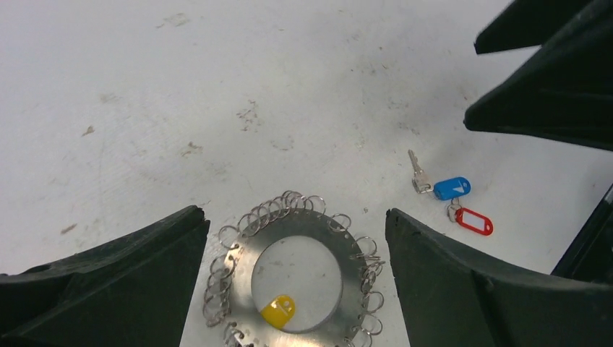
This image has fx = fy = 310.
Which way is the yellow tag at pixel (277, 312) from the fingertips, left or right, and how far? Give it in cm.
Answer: 1.9 centimetres left
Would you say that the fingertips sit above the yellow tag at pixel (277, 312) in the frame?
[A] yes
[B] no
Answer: A
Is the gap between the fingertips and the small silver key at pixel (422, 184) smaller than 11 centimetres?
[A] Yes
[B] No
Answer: B
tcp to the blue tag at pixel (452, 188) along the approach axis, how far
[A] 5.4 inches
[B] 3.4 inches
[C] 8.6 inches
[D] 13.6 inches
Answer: A
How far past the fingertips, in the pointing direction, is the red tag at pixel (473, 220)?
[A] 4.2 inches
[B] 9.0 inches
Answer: A
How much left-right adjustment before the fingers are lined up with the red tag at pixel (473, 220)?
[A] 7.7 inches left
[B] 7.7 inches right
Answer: B
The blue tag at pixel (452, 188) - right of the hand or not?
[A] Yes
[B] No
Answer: A
